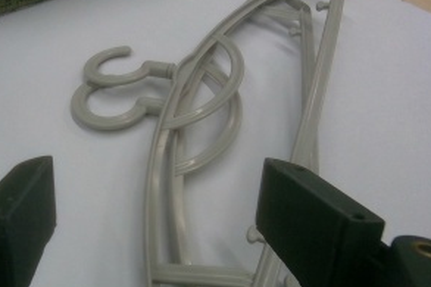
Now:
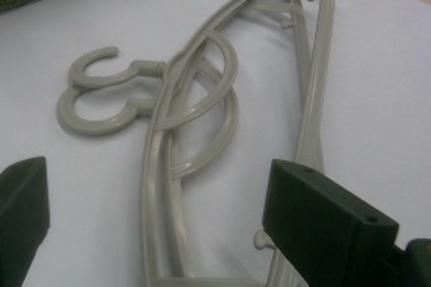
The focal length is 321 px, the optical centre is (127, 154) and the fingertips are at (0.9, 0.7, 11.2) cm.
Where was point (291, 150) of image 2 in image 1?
[289, 151]
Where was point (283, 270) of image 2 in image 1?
[271, 261]
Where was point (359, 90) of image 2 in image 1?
[360, 97]
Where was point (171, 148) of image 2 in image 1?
[176, 146]
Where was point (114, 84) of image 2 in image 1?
[125, 83]
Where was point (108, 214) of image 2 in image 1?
[114, 205]
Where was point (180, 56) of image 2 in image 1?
[189, 59]
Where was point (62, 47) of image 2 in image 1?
[78, 45]
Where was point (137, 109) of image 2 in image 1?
[146, 108]
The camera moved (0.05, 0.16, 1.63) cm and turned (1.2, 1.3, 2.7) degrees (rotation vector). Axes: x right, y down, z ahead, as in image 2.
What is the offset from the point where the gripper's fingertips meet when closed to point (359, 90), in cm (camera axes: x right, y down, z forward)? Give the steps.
In image 1: (360, 97)
Lens distortion: small
Without the rotation = (360, 97) rotated by (-1.2, -1.3, -2.7) degrees = (346, 94)
Parallax in x = 346 - 359 = -13 px
Pixels from centre = 346 - 127 = 219 px
Depth = (focal length * move right - pixels from centre * move ahead) / parallax = (321 * 0.05 - 219 * 1.63) / (-13) = (16.05 - 356.97) / (-13) = -340.92 / (-13) = 26.2 cm
Right of the camera ~ 19.2 cm
Down from the camera ~ -5.3 cm
From the fingertips = (right, down, depth) - fingertips = (19.2, -5.3, 26.2) - (0.9, 0.7, 11.2) = (18.3, -6.0, 15.0) cm
Between the fingers? no
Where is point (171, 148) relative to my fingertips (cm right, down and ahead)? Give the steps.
In image 1: (176, 146)
Lens distortion: small
Without the rotation = (176, 146) rotated by (-1.2, -1.3, -2.7) degrees = (168, 151)
Parallax in x = 168 - 171 = -3 px, too small to triangulate
Depth ~ 21.2 cm
Right of the camera = (x - centre x) * depth / focal length = (171 - 127) * 21.2 / 321 = 2.9 cm
Down from the camera = (y - centre y) * depth / focal length = (148 - 154) * 21.2 / 321 = -0.4 cm
From the fingertips = (right, down, depth) - fingertips = (2.9, -0.4, 21.2) - (0.9, 0.7, 11.2) = (2.0, -1.1, 10.0) cm
Between the fingers? no
